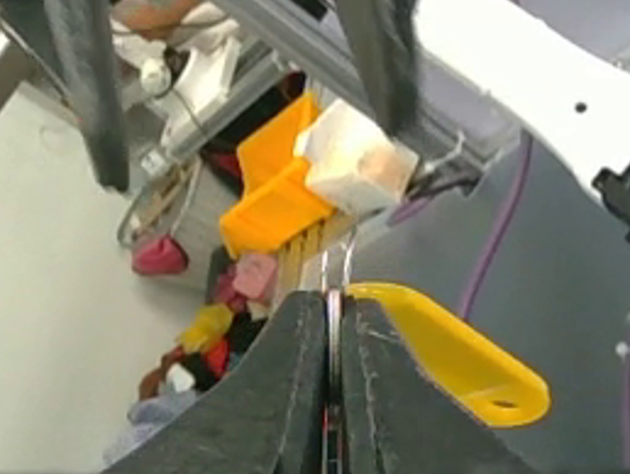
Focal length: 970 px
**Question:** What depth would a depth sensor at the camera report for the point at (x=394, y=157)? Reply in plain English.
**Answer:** Looks like 93.1cm.

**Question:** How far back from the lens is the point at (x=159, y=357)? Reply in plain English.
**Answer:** Roughly 286.1cm from the viewpoint.

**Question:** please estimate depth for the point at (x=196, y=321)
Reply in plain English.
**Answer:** 275.4cm or so.

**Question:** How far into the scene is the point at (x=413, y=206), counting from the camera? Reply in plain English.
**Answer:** Around 91.3cm.

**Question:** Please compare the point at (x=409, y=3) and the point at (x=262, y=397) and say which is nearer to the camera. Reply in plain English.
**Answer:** That would be the point at (x=262, y=397).

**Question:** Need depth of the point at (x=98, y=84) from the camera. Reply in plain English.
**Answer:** Approximately 14.5cm.

